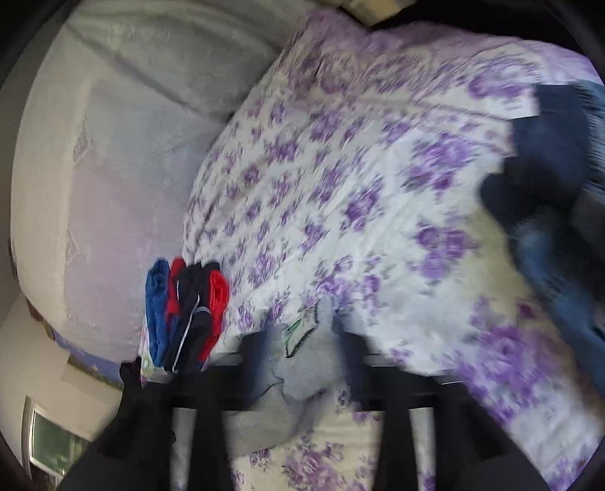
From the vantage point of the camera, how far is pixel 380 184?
21.1 centimetres

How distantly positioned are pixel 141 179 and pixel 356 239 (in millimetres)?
694

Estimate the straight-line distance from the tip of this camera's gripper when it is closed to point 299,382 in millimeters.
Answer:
67

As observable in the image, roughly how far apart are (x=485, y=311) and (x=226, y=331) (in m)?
0.372

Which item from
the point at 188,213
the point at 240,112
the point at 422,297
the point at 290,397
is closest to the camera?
the point at 422,297

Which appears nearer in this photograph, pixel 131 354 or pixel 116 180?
pixel 116 180

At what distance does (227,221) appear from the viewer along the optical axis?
574 mm

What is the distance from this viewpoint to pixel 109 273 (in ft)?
2.387

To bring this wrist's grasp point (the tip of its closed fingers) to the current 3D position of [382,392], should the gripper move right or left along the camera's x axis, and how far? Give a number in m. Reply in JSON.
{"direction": "right", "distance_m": 0.024}

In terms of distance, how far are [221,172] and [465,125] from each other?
537mm

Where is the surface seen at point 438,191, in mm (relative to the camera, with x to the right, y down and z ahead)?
(102, -51, 152)

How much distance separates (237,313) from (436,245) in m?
0.313

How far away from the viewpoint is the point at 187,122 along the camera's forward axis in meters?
0.493

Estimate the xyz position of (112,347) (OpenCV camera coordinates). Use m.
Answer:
(-1.136, 0.533, 0.956)

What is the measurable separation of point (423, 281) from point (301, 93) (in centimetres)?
44.4

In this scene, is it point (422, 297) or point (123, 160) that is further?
point (123, 160)

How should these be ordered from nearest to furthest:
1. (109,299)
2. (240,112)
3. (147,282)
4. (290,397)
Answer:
1. (290,397)
2. (147,282)
3. (240,112)
4. (109,299)

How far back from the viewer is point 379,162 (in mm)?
224

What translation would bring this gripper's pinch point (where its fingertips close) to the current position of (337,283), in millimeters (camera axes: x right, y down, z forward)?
(29, -13, 81)

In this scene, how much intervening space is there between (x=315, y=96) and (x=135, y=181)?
0.587 meters

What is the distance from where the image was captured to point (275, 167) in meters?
0.449

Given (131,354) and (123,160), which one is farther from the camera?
(131,354)

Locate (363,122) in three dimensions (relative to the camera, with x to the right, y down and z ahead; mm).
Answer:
(85, -193, 287)

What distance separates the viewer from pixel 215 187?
55.8cm

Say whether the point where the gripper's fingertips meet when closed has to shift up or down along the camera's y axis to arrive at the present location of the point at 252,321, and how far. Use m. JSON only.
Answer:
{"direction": "down", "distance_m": 0.054}

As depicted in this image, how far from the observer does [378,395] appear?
0.201 ft

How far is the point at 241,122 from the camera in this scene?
1.623ft
